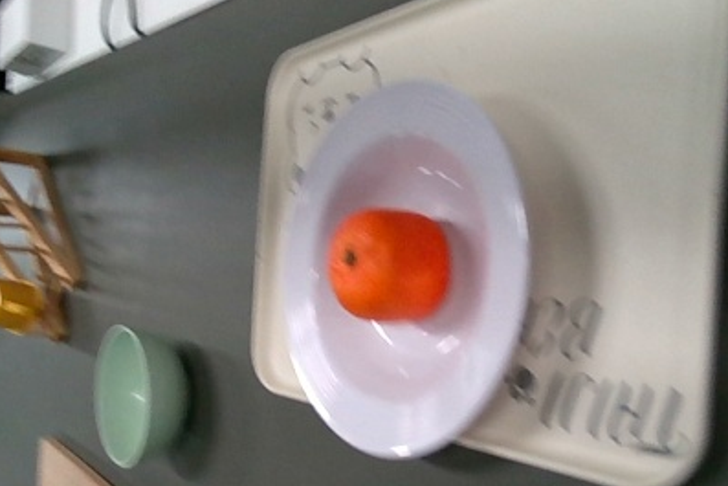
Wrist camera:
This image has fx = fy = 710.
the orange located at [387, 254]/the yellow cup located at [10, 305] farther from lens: the yellow cup
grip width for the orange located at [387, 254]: 7.2 cm
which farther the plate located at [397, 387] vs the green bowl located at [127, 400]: the green bowl
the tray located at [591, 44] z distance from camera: 36.0 cm
